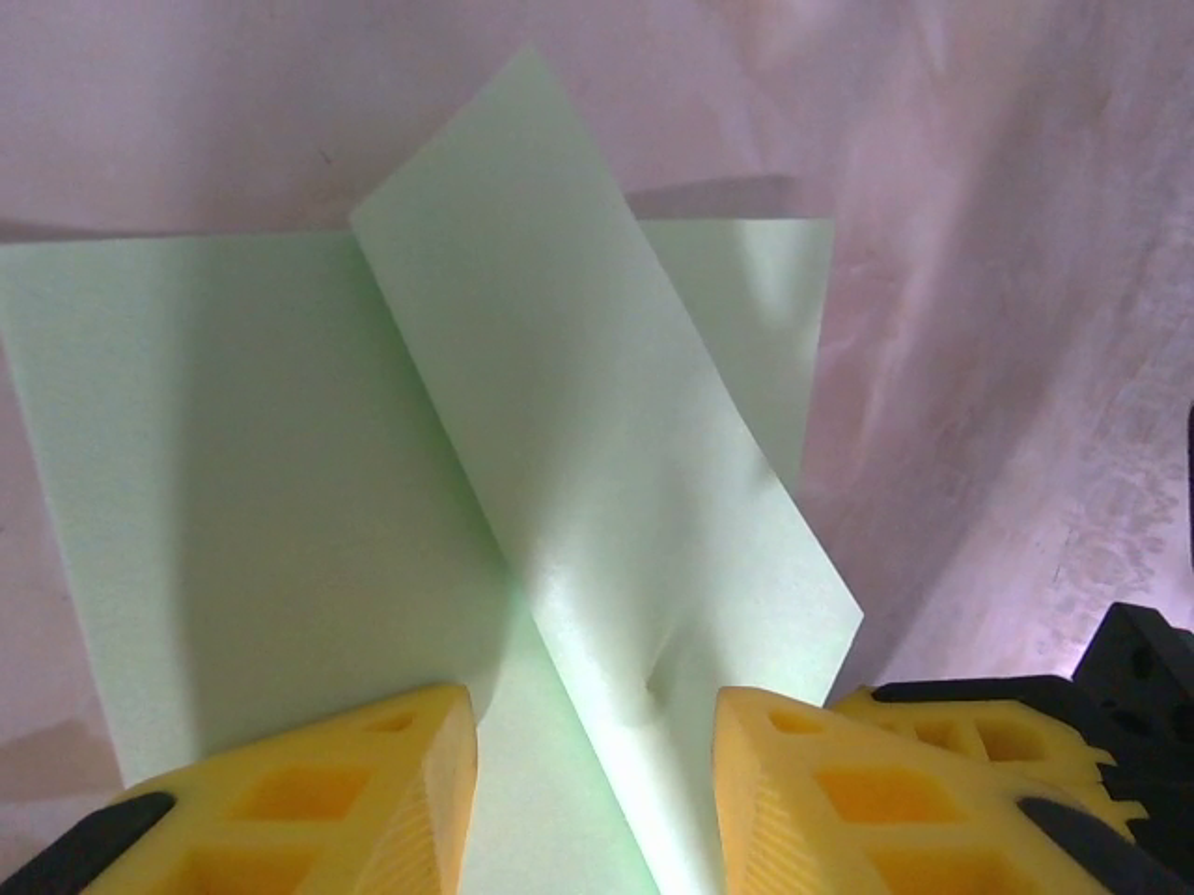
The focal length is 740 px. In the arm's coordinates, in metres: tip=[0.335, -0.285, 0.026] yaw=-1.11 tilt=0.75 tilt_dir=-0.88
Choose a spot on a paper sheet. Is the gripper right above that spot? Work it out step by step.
Paper sheet: at (678, 578)
Going straight down, the gripper lands at: (537, 683)
Offset right in the image ≈ 0.024 m
Offset up in the image ≈ 0.009 m
Image right, in the arm's axes = (cos(yaw), sin(yaw)) = (cos(-1.11), sin(-1.11)) = (0.445, -0.896)
Image up, in the arm's axes = (-sin(yaw), cos(yaw)) = (0.896, 0.445)
Move = offset right · image right + offset up · image up = 0.024 · (0.445, -0.896) + 0.009 · (0.896, 0.445) = (0.019, -0.017) m
Goal = tip + move = (0.335, -0.285) + (0.019, -0.017) = (0.354, -0.302) m
Length of the move = √(0.019² + (-0.017)²) = 0.025 m
Lined up (within 0.02 m)? 0.025 ≥ 0.02, so no
